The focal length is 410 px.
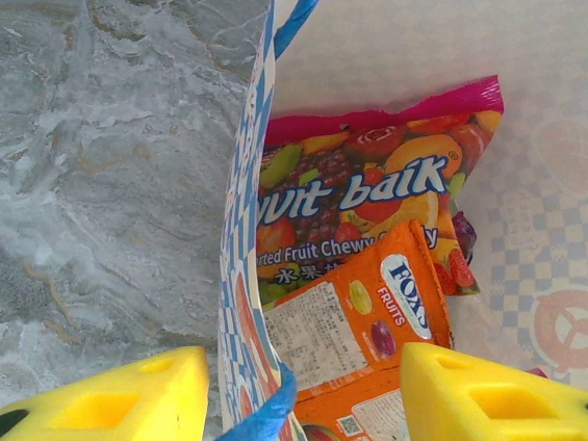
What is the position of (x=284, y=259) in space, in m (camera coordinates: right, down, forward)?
(-0.006, 0.025, 0.261)

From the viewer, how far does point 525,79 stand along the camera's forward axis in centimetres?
25.5

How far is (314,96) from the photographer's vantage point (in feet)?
0.98

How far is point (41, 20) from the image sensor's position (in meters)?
0.33

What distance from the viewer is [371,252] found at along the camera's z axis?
21.4cm

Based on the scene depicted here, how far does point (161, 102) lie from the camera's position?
0.36 meters

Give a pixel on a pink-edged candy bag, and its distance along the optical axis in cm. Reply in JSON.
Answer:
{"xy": [375, 171], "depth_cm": 25.3}

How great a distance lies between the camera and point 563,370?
257 millimetres

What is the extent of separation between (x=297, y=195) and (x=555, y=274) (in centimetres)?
18.7

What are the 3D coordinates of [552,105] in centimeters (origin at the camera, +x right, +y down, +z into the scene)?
(16.9, -7.5, 26.2)

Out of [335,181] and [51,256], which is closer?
[335,181]

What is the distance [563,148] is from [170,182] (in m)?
0.30

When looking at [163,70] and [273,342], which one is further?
[163,70]

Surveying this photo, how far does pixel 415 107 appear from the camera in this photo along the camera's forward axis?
0.27m

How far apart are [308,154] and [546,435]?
0.818 ft

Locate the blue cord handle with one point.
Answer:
(255,432)

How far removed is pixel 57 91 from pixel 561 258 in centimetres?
40.2

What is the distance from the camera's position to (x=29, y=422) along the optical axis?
6.1 cm
